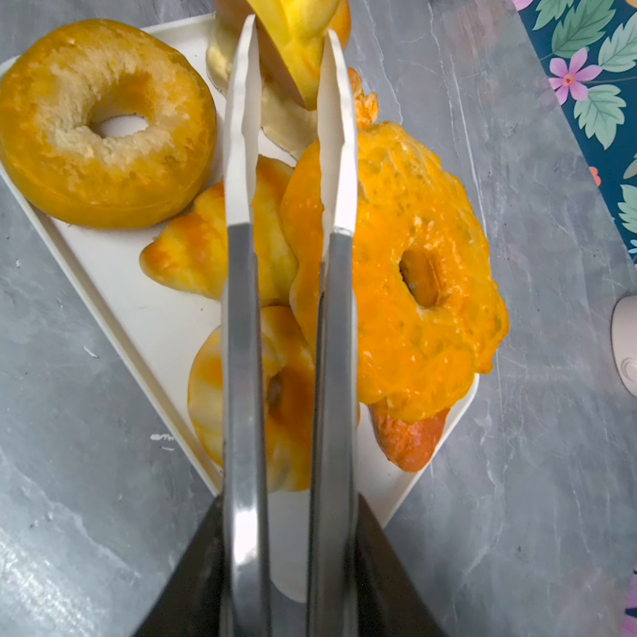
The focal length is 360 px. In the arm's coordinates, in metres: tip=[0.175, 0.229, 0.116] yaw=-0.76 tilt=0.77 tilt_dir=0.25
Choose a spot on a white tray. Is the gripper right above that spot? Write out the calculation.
White tray: pixel (155, 321)
Spot straight below the gripper: (283, 512)
Gap right in the image ≈ -0.021 m
Gap up in the image ≈ 0.059 m
Image right, in the arm's axes = (cos(yaw), sin(yaw)) = (cos(-0.76), sin(-0.76)) = (0.725, -0.689)
Image up, in the arm's axes = (-sin(yaw), cos(yaw)) = (0.689, 0.725)
Move = gap right × image right + gap up × image up = -0.021 × (0.725, -0.689) + 0.059 × (0.689, 0.725) = (0.025, 0.057) m
Target = tip + move = (0.175, 0.229) + (0.025, 0.057) = (0.200, 0.286) m
Distance to move = √(0.025² + 0.057²) = 0.062 m
Lined up (within 0.02 m)? 0.062 ≥ 0.02, so no
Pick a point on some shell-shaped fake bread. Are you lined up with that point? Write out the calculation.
Shell-shaped fake bread: pixel (184, 259)
Spot straight below the gripper: (283, 512)
Gap right in the image ≈ -0.013 m
Gap up in the image ≈ 0.084 m
Image right, in the arm's axes = (cos(yaw), sin(yaw)) = (cos(-0.76), sin(-0.76)) = (0.725, -0.689)
Image up, in the arm's axes = (-sin(yaw), cos(yaw)) = (0.689, 0.725)
Move = gap right × image right + gap up × image up = -0.013 × (0.725, -0.689) + 0.084 × (0.689, 0.725) = (0.048, 0.070) m
Target = tip + move = (0.175, 0.229) + (0.048, 0.070) = (0.223, 0.299) m
Distance to move = √(0.048² + 0.070²) = 0.085 m
Lined up (within 0.02 m)? 0.085 ≥ 0.02, so no
